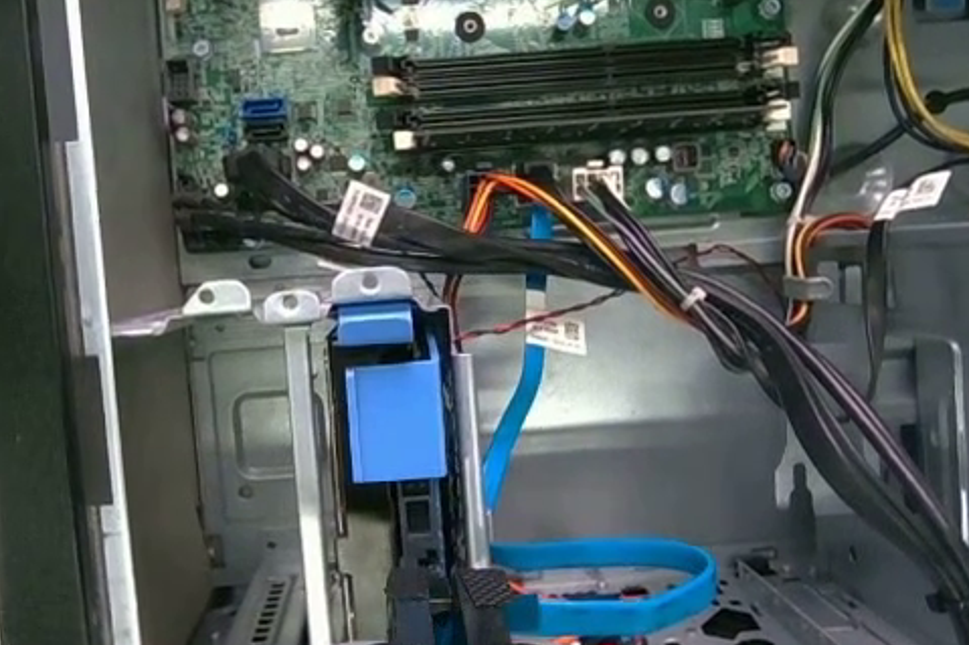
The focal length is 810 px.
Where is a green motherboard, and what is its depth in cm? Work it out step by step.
Pixel: (488, 25)
Endpoints: (162, 12), (785, 12)
Apparent span = 785 - 162 = 623 px
Actual span ~ 24.4 cm
Depth = focal length * actual span / apparent span = 810 * 24.4 / 623 = 31.7 cm
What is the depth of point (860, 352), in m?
0.260
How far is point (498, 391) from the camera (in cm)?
33.8
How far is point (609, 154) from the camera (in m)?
0.309
